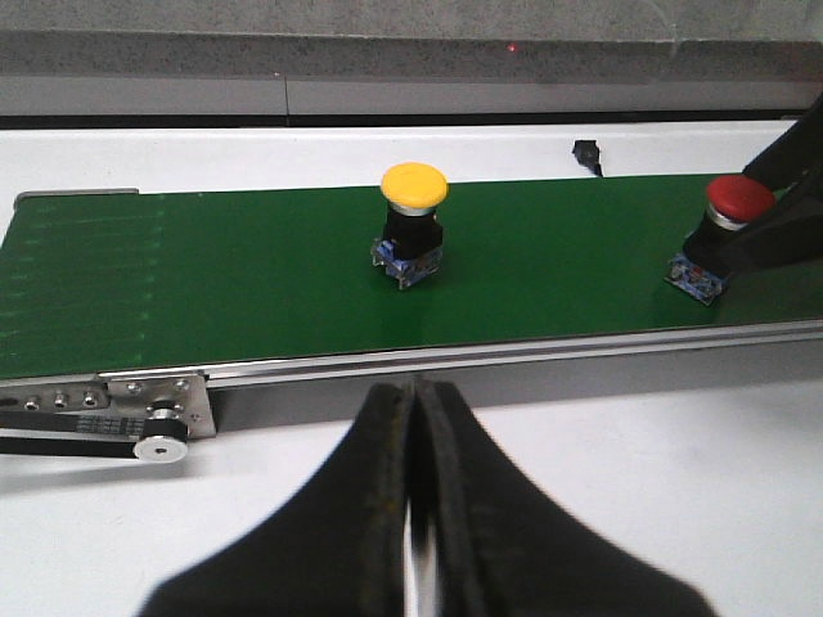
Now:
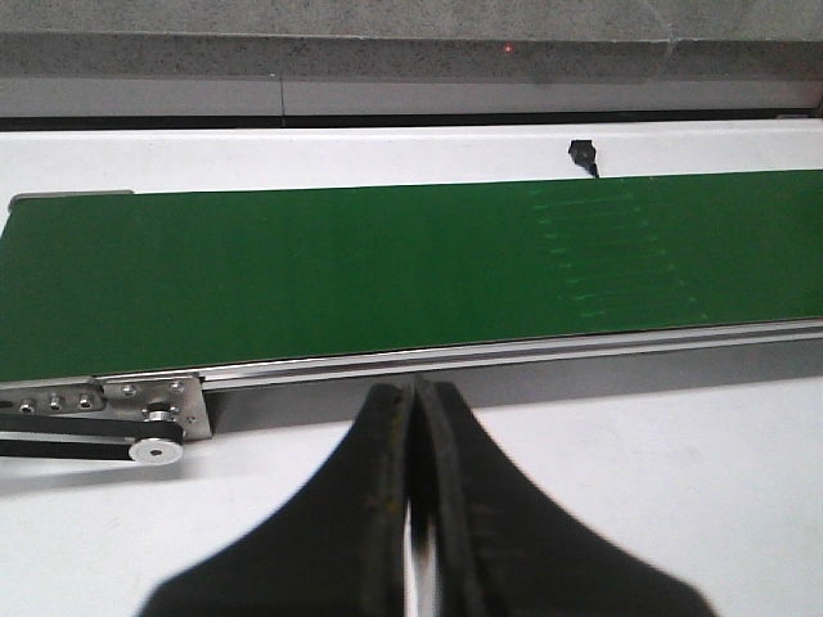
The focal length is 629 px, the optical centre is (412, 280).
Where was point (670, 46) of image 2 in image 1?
[675, 47]
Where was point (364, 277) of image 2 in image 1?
[368, 276]
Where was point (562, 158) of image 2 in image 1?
[566, 158]
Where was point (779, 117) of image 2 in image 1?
[783, 118]
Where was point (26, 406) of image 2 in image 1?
[31, 404]
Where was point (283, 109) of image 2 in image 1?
[288, 109]
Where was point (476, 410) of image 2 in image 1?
[476, 410]
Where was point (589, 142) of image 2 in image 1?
[593, 142]
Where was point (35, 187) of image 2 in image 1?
[39, 185]
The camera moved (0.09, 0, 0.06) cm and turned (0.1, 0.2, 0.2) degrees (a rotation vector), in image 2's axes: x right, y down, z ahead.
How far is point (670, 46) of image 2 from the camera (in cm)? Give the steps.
Same point in image 1: (675, 47)
Lens distortion: small
With the camera's turn undone = (675, 47) rotated by (-0.1, -0.2, -0.2) degrees = (671, 48)
Shift in y = 48 - 46 = 2 px, too small to triangulate
Depth ~ 60.5 cm
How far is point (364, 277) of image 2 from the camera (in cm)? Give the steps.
Same point in image 1: (368, 276)
Lens distortion: small
With the camera's turn undone = (368, 276) rotated by (-0.1, -0.2, -0.2) degrees = (366, 277)
Shift in x = 366 - 364 = 2 px, too small to triangulate
Depth ~ 40.1 cm
